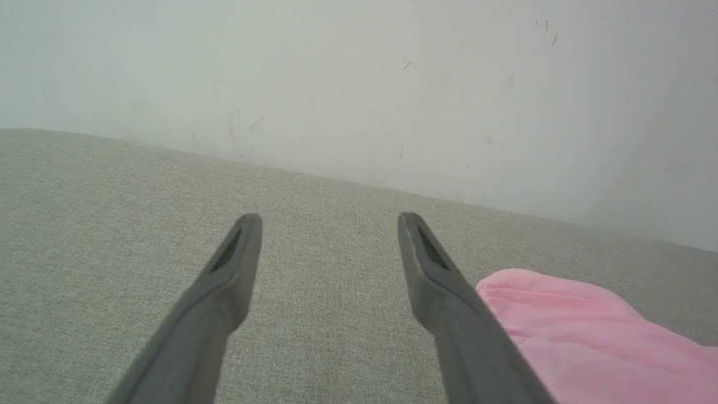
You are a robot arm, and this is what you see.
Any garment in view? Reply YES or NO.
YES.
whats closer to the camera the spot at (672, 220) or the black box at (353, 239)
Not visible.
